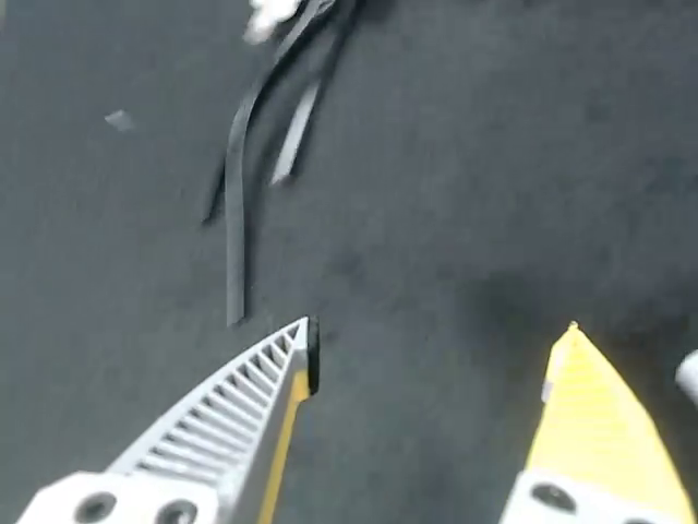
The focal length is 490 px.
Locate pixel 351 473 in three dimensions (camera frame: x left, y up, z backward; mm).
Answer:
(-5, -73, -167)

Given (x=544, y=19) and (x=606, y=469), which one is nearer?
(x=606, y=469)

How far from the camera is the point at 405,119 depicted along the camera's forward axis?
0.569 feet

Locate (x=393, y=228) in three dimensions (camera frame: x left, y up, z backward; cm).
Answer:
(-1.9, 0.9, -17.1)

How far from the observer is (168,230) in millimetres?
212

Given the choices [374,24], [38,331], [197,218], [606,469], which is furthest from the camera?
[38,331]

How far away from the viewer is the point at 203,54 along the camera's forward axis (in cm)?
21.3

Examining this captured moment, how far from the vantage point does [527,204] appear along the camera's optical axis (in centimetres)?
15.4

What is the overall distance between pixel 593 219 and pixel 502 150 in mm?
35

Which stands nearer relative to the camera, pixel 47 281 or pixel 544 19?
pixel 544 19

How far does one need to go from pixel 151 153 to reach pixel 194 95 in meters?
0.03

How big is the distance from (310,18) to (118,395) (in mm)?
174

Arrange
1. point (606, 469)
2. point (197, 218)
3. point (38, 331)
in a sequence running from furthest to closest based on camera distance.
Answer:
point (38, 331)
point (197, 218)
point (606, 469)

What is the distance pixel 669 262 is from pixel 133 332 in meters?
0.20

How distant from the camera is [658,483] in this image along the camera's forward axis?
0.258ft

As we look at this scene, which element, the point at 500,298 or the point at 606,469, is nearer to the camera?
the point at 606,469

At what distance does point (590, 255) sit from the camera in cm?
14.5

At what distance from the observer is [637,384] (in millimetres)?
137

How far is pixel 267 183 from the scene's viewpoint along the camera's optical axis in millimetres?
194

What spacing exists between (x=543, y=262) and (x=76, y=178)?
0.21 m

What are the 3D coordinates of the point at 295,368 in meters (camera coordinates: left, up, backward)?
(0.010, -0.026, -0.115)

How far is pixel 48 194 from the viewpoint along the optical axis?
24.7 cm

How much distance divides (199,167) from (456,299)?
11.9cm
